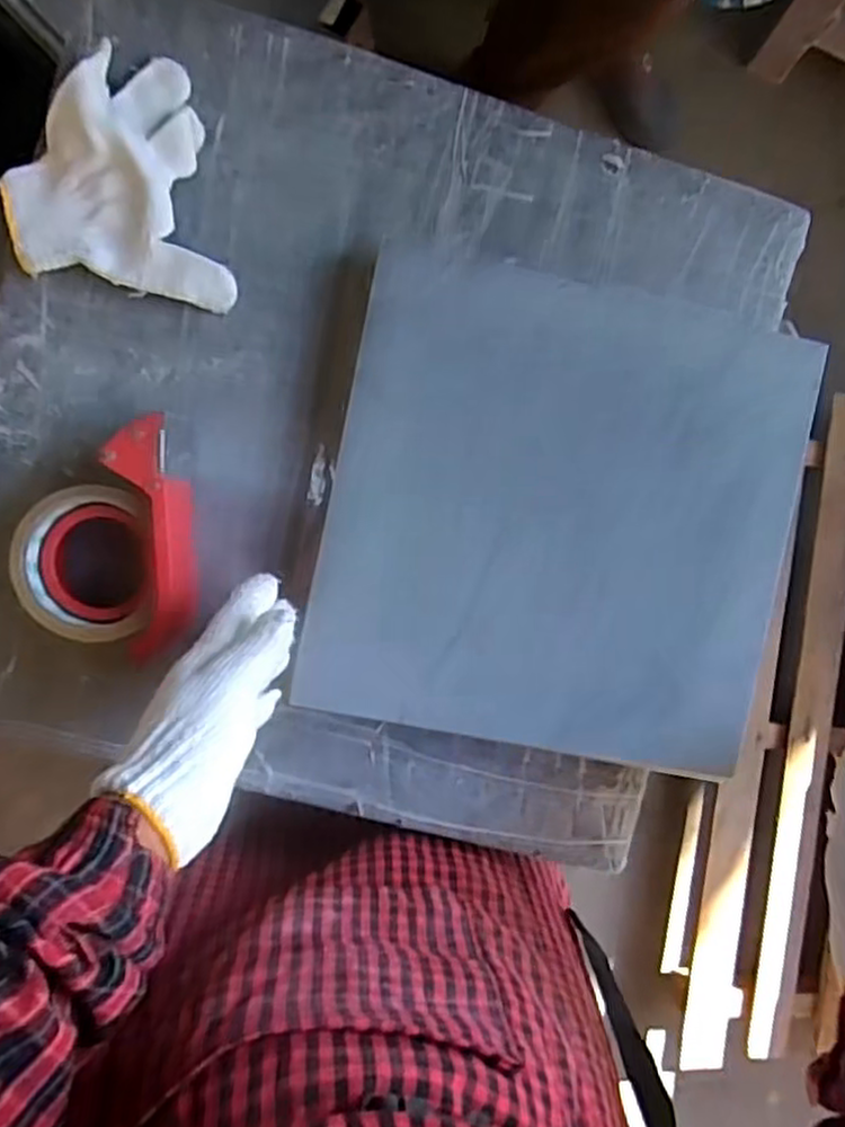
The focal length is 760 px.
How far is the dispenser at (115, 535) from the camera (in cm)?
47.5
